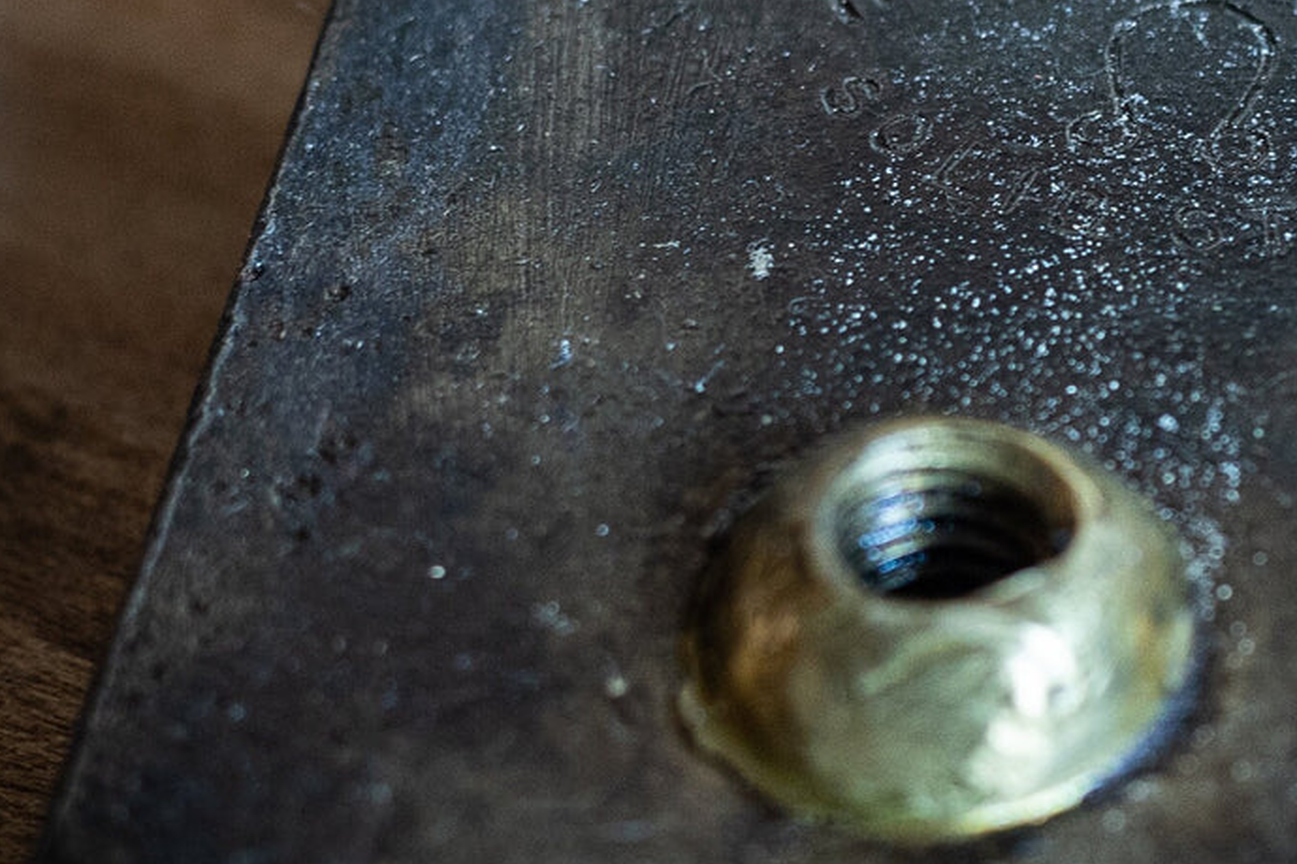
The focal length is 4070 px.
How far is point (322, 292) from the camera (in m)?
0.145
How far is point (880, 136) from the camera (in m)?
0.149
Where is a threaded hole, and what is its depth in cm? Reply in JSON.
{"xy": [949, 529], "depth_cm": 13.9}
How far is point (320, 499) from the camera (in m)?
0.139
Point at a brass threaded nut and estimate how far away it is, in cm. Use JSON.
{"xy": [938, 633], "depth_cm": 13.2}
